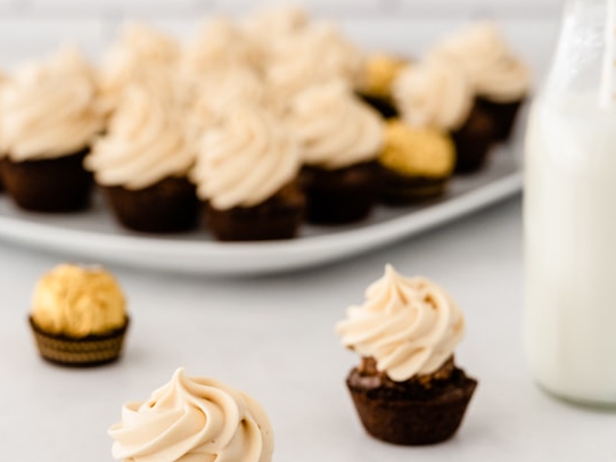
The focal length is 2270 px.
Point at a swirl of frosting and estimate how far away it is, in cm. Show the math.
Position in the image: (196, 437)
Opposite edges: (109, 429), (272, 445)
Span in the image = √((272 − 109)² + (445 − 429)²) = 164 px
Real span ≈ 4.8 cm
Depth = focal length × real span ÷ span in the image = 2270 × 4.8 ÷ 164 = 66.4 cm
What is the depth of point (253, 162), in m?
0.89
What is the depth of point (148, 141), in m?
0.93
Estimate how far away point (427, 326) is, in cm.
73.4
